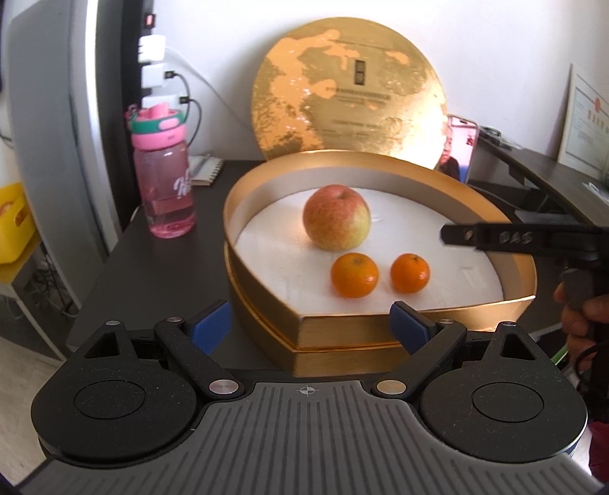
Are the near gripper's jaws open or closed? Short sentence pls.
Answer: The gripper is open.
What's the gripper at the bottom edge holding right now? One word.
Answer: Nothing
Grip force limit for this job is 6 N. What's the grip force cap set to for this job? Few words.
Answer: 6 N
Distance of the apple at [337, 217] from the lens?
Answer: 11.7 inches
distance from camera to the notebook at [204, 171]?
Answer: 19.4 inches
Between point [364, 373] and the gold lid at [348, 103], which is at greater depth?
Answer: The gold lid at [348, 103]
Quick one: point [169, 180] nearer the lens than the round gold box at [381, 335]? Answer yes or no.
Answer: No
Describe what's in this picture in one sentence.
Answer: A round gold box holding an apple and two oranges sits on a dark desk with its gold lid propped behind it, a pink bottle to the left, and a hand with a black device on the right.
